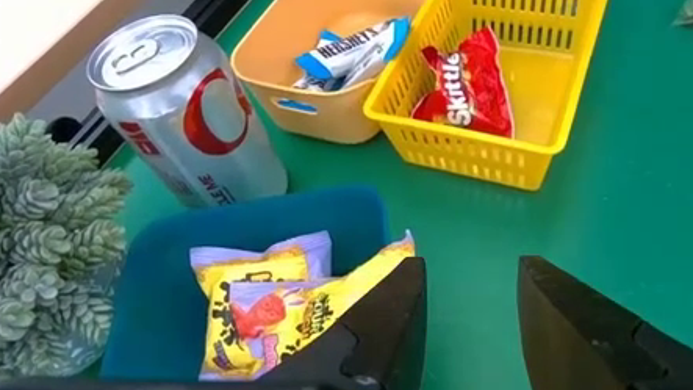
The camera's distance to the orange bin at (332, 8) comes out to 0.415 m.
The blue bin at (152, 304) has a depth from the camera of 0.256 m.
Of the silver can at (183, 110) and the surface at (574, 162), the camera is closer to the silver can at (183, 110).
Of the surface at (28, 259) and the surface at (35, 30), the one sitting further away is the surface at (35, 30).
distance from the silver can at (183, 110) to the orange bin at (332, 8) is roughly 0.212 m
